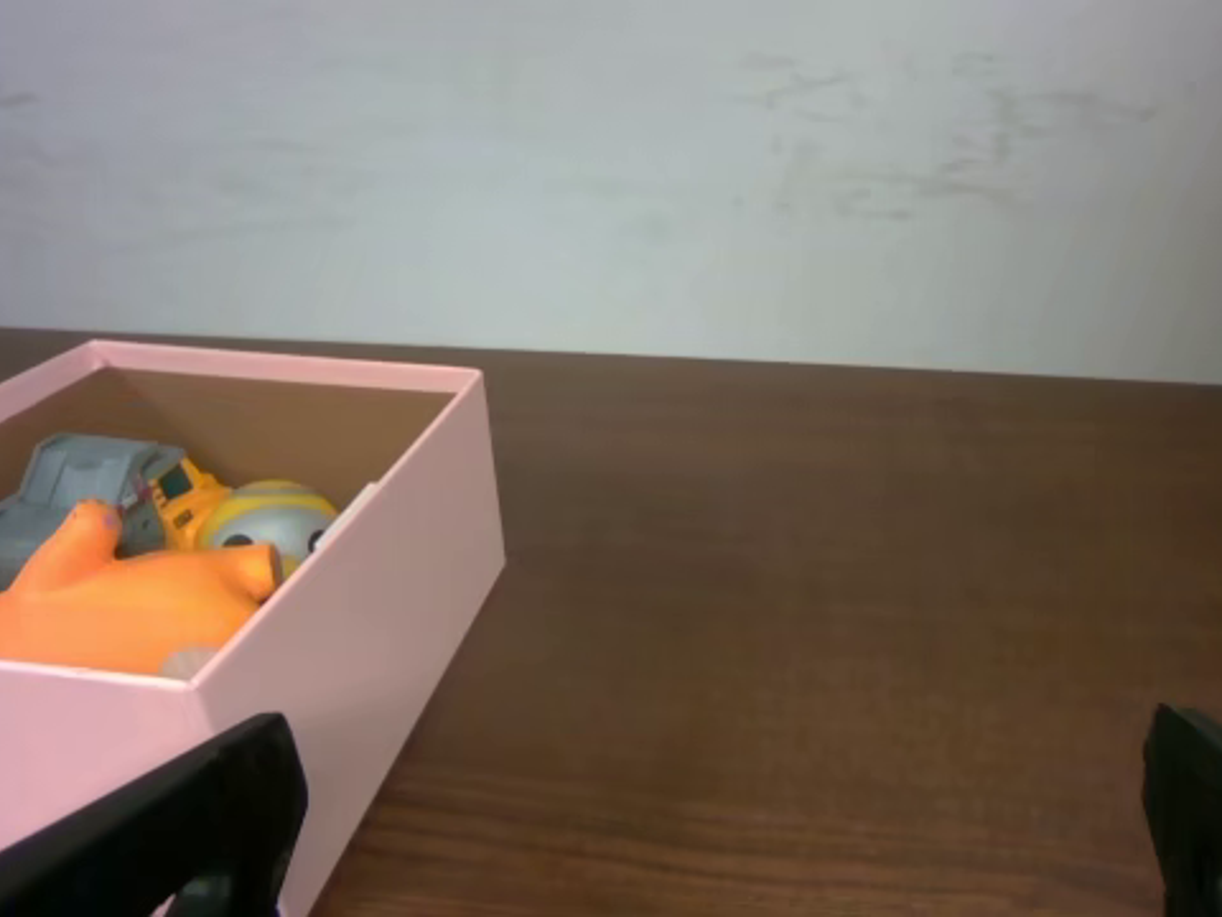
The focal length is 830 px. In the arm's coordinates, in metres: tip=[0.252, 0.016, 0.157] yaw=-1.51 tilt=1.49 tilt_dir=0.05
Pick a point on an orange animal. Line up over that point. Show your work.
Orange animal: at (92, 612)
Spot straight below the gripper: below the picture
Offset right in the picture: about -0.198 m
Offset up in the picture: about 0.143 m
Picture right, in the arm's axes = (cos(yaw), sin(yaw)) = (cos(-1.51), sin(-1.51)) = (0.061, -0.998)
Picture up, in the arm's axes = (-sin(yaw), cos(yaw)) = (0.998, 0.061)
Move = offset right * picture right + offset up * picture up = -0.198 * (0.061, -0.998) + 0.143 * (0.998, 0.061) = (0.131, 0.206) m
New position = tip + move = (0.252, 0.016) + (0.131, 0.206) = (0.383, 0.222) m
Distance to move = sqrt(0.131^2 + 0.206^2) = 0.244 m
Lined up already (within 0.02 m)? 0.244 >= 0.02, so no
